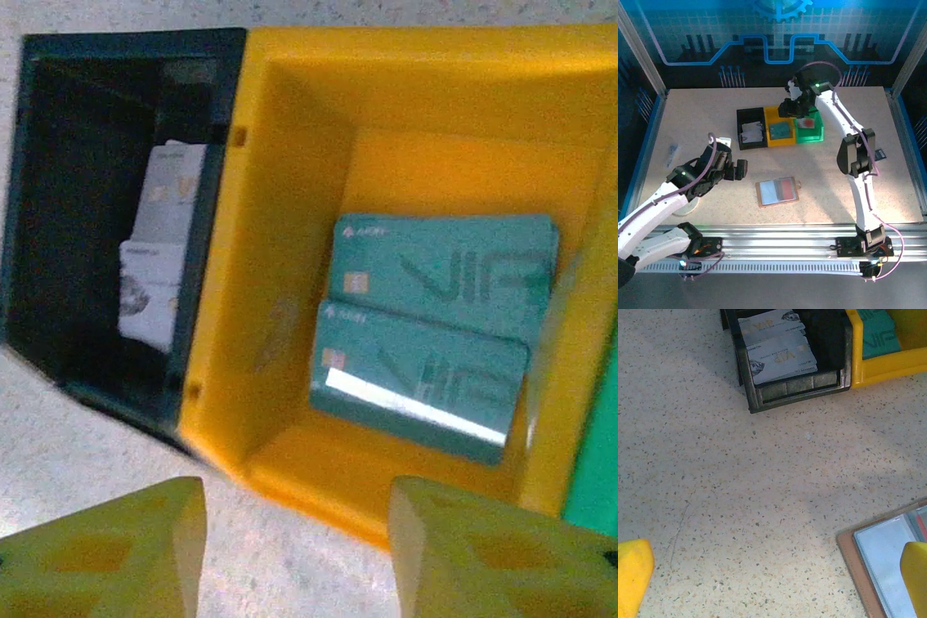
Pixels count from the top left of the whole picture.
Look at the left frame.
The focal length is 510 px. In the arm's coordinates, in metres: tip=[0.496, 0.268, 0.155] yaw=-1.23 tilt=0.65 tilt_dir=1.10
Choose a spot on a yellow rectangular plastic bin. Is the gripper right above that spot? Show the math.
Yellow rectangular plastic bin: pixel (261, 258)
Going straight down, the gripper lands at: (442, 397)
Gap right in the image: about -0.054 m
Gap up in the image: about 0.055 m
Image right, in the arm's axes = (cos(yaw), sin(yaw)) = (cos(-1.23), sin(-1.23)) = (0.334, -0.942)
Image up, in the arm's axes = (-sin(yaw), cos(yaw)) = (0.942, 0.334)
Move = gap right * image right + gap up * image up = -0.054 * (0.334, -0.942) + 0.055 * (0.942, 0.334) = (0.034, 0.069) m
Target = tip + move = (0.496, 0.268) + (0.034, 0.069) = (0.530, 0.337) m
Distance to move = sqrt(0.034^2 + 0.069^2) = 0.077 m
Lined up (within 0.02 m)? 0.077 >= 0.02, so no
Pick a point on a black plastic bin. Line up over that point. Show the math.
Black plastic bin: pixel (68, 232)
Going straight down, the gripper lands at: (442, 397)
Gap right in the image: about -0.172 m
Gap up in the image: about 0.077 m
Image right, in the arm's axes = (cos(yaw), sin(yaw)) = (cos(-1.23), sin(-1.23)) = (0.334, -0.942)
Image up, in the arm's axes = (-sin(yaw), cos(yaw)) = (0.942, 0.334)
Move = gap right * image right + gap up * image up = -0.172 * (0.334, -0.942) + 0.077 * (0.942, 0.334) = (0.015, 0.188) m
Target = tip + move = (0.496, 0.268) + (0.015, 0.188) = (0.511, 0.456) m
Distance to move = sqrt(0.015^2 + 0.188^2) = 0.189 m
Lined up to begin with (within 0.02 m)? 0.189 >= 0.02, so no
